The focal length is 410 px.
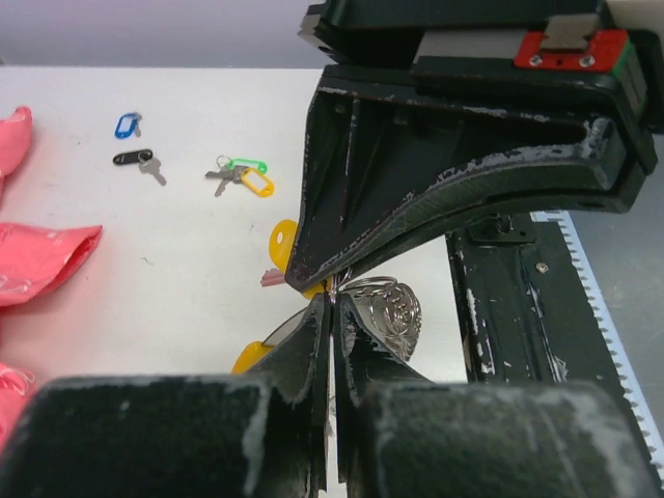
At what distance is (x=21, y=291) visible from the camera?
1.063ft

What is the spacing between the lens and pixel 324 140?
152 millimetres

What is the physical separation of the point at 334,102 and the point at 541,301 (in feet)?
1.03

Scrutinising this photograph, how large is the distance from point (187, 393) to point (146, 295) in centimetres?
39.2

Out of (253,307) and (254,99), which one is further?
(254,99)

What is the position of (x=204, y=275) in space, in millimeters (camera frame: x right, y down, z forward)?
(-131, 27, 398)

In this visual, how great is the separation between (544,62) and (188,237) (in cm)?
40.0

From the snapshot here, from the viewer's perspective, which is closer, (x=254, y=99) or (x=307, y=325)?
(x=307, y=325)

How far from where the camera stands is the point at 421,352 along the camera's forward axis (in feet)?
1.15

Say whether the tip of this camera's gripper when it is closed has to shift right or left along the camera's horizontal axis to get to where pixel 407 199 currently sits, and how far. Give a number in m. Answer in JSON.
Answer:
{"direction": "right", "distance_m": 0.023}

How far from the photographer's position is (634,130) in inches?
3.44

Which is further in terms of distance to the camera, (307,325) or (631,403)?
(631,403)

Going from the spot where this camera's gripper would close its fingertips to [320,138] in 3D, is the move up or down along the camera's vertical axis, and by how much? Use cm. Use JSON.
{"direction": "up", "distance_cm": 6.0}

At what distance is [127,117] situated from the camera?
54.5 cm

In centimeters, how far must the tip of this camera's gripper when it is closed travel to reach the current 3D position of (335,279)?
1.0

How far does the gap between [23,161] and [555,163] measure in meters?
0.61

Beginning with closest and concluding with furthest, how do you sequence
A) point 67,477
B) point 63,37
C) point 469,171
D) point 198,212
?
point 67,477
point 469,171
point 198,212
point 63,37

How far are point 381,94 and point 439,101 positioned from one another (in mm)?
21

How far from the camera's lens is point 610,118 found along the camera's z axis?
8.2 centimetres

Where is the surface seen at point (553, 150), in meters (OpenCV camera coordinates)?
(0.046, -0.021, 0.086)

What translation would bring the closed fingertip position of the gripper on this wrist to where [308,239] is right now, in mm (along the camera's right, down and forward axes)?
(-9, -23, 11)

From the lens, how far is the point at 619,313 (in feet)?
1.21

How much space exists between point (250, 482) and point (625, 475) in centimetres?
2.7

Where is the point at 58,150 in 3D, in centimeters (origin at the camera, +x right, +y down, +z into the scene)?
(-35.6, -12.4, 50.9)

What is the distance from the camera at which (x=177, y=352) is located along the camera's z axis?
35.1 centimetres

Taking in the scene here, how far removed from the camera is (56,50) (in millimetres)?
670

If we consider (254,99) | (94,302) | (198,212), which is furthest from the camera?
(254,99)
